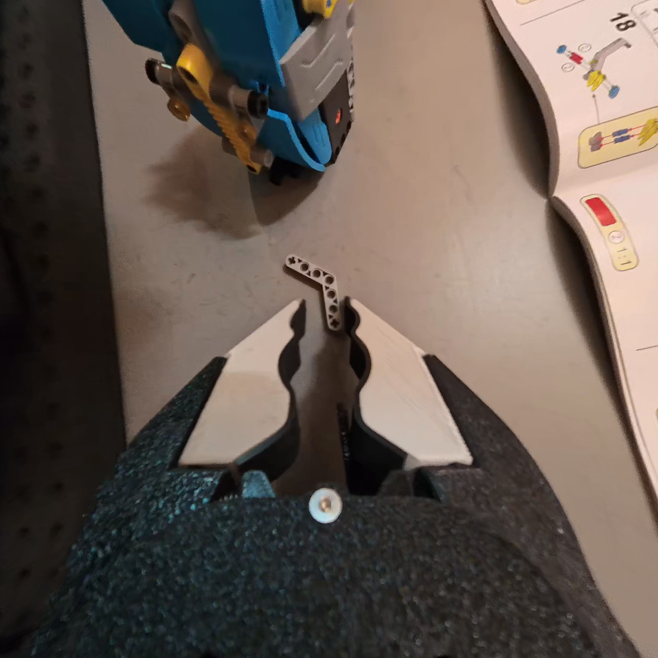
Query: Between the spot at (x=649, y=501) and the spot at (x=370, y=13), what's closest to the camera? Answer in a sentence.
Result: The spot at (x=649, y=501) is the nearer one.
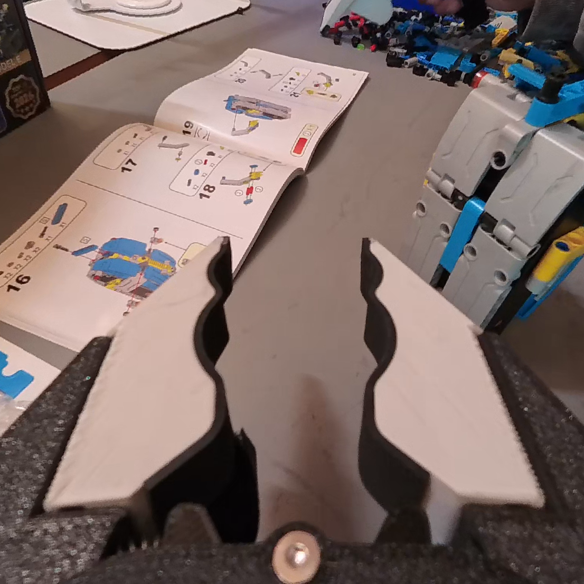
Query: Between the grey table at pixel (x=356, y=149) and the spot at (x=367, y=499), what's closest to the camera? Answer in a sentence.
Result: The spot at (x=367, y=499) is the nearer one.
